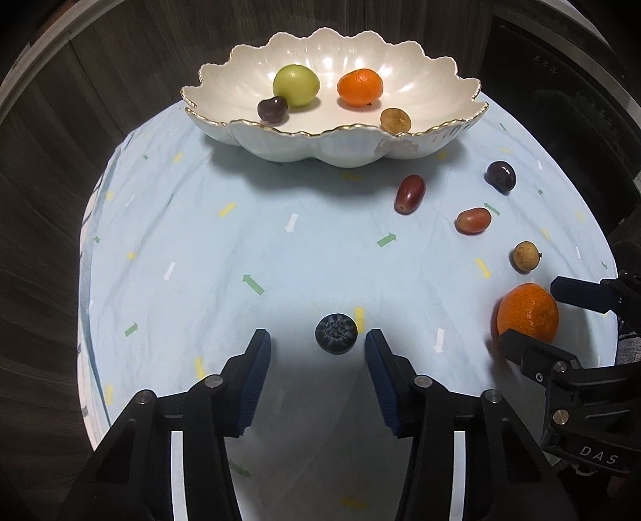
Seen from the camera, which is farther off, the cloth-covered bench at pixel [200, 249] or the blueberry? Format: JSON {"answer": "cloth-covered bench"}
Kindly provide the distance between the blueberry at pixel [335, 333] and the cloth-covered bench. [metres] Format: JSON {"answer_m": 0.110}
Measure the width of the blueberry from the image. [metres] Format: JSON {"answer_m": 0.022}
